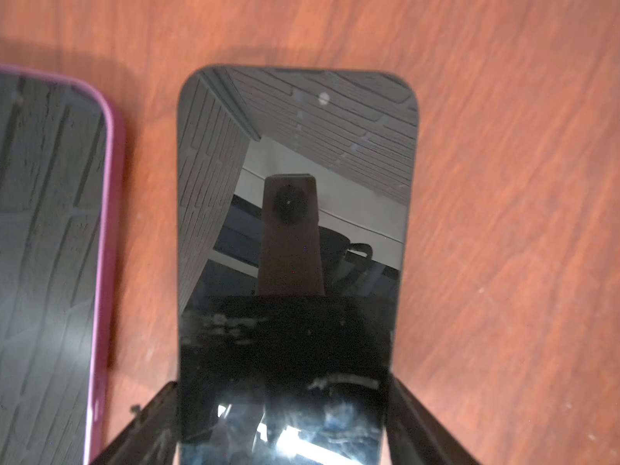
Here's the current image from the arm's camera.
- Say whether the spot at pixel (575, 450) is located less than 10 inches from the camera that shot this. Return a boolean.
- True
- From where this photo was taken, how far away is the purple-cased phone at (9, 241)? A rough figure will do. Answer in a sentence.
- The purple-cased phone at (9, 241) sits about 3 inches away.
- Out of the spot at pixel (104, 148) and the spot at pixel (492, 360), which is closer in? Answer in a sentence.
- It's the spot at pixel (104, 148).
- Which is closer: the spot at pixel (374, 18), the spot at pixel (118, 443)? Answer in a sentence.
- The spot at pixel (118, 443) sits closer.
